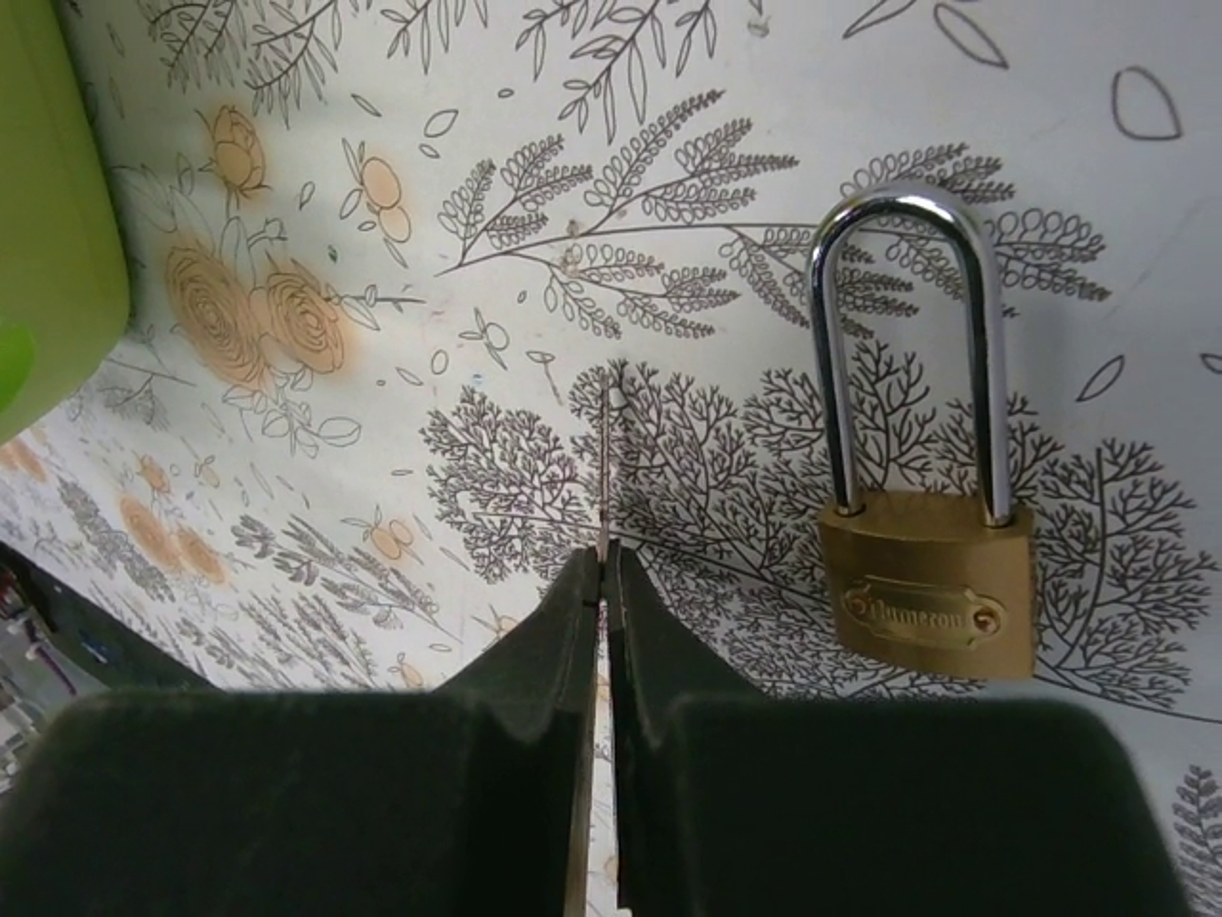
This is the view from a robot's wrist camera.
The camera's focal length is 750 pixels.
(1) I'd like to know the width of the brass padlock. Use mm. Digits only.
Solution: 23
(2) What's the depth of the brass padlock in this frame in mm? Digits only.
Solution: 108
